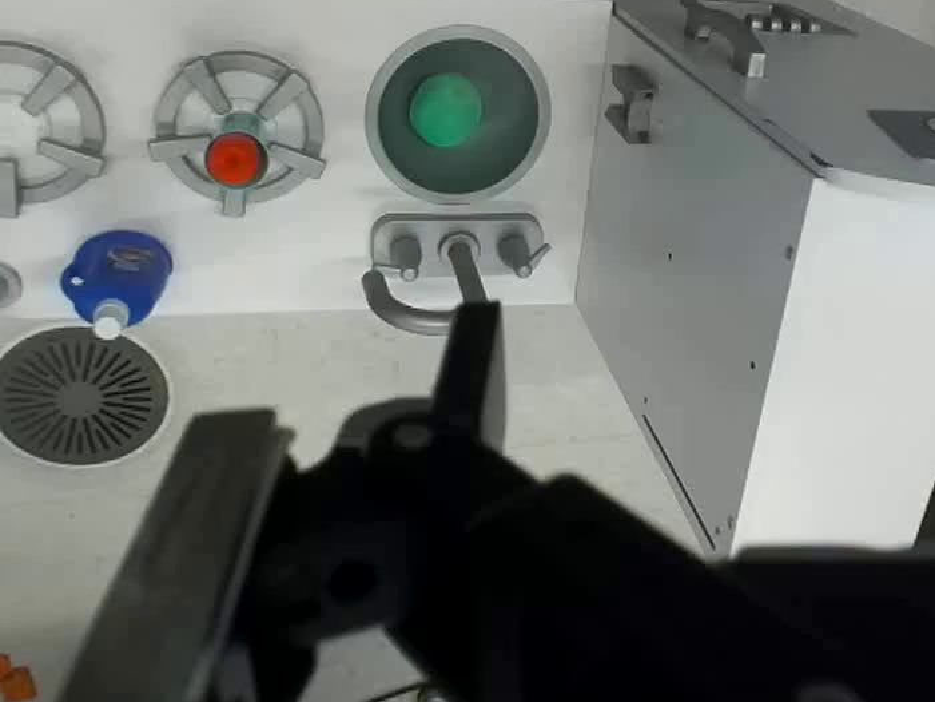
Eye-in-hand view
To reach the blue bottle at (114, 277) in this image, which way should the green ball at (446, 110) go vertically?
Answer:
down
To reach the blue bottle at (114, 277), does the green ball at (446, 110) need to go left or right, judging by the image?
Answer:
left
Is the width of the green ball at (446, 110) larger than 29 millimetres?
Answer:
yes
